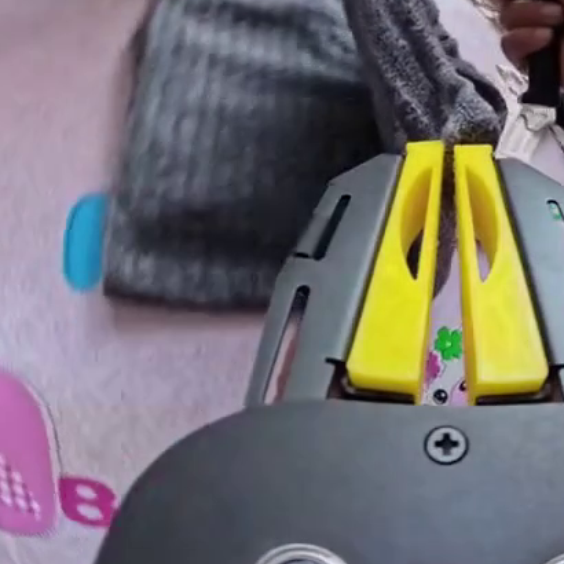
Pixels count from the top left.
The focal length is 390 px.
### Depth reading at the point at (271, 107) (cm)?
Approximately 35.4 cm.

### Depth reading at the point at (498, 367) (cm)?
Approximately 6.3 cm.

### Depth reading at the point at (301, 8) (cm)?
Approximately 38.5 cm.

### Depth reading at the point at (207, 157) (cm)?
Approximately 33.7 cm.

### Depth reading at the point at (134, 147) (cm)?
Approximately 32.6 cm.

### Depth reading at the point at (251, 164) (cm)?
Approximately 34.6 cm.

